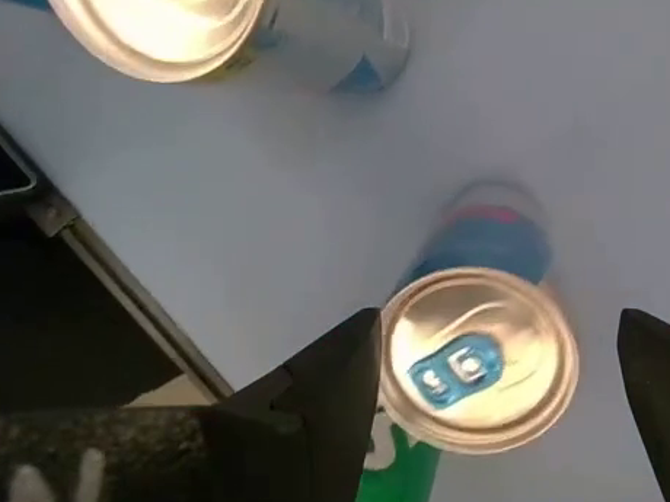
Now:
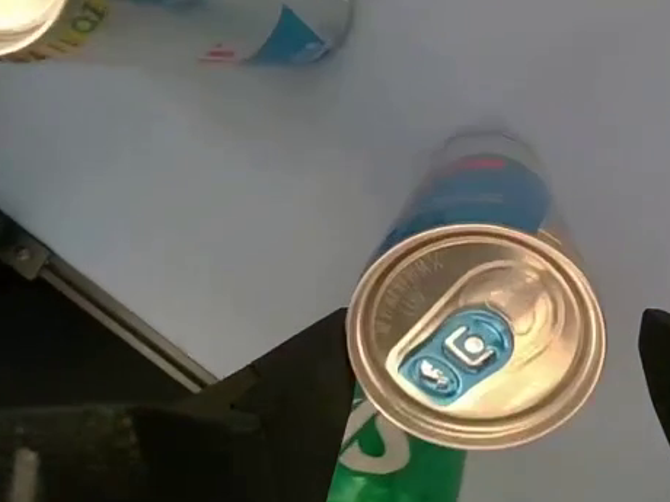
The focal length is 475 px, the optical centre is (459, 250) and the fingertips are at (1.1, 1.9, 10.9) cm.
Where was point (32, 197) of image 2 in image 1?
[76, 164]
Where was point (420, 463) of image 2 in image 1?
[399, 464]
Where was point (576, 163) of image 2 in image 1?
[575, 222]
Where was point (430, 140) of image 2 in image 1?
[448, 181]
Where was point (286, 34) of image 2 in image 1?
[358, 74]
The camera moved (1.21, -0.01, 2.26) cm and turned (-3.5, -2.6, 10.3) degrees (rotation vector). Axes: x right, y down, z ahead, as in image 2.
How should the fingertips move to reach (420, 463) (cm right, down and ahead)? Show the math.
Same point in image 1: (399, 464)
Lens distortion: small
Corrected for the turn = (399, 464) rotated by (3.5, 2.6, -10.3) degrees = (457, 435)
Disparity in x = 457 - 420 = 37 px
Pixels from centre = 457 - 459 = -2 px
Depth = (focal length * move right - pixels from centre * move ahead) / disparity = (475 * 1.21 - (-2) * 2.26) / 37 = (574.75 - (-4.52)) / 37 = 579.27 / 37 = 15.7 cm
Right of the camera = (x - centre x) * depth / focal length = (420 - 459) * 15.7 / 475 = -1.3 cm
Down from the camera = (y - centre y) * depth / focal length = (463 - 250) * 15.7 / 475 = 7.0 cm
Offset = (right, down, depth) - fingertips = (-1.3, 7.0, 15.7) - (1.1, 1.9, 10.9) = (-2.4, 5.1, 4.8) cm
Is that point where the fingertips would close? no
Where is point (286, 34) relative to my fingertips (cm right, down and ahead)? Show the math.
Same point in image 1: (358, 74)
Lens distortion: small
Corrected for the turn = (358, 74) rotated by (3.5, 2.6, -10.3) degrees = (345, 62)
Disparity in x = 345 - 286 = 59 px
Pixels from centre = 345 - 459 = -114 px
Depth = (focal length * move right - pixels from centre * move ahead) / disparity = (475 * 1.21 - (-114) * 2.26) / 59 = (574.75 - (-257.64)) / 59 = 832.39 / 59 = 14.1 cm
Right of the camera = (x - centre x) * depth / focal length = (286 - 459) * 14.1 / 475 = -5.1 cm
Down from the camera = (y - centre y) * depth / focal length = (34 - 250) * 14.1 / 475 = -6.4 cm
Offset = (right, down, depth) - fingertips = (-5.1, -6.4, 14.1) - (1.1, 1.9, 10.9) = (-6.2, -8.3, 3.2) cm
Is that point where the fingertips would close? no
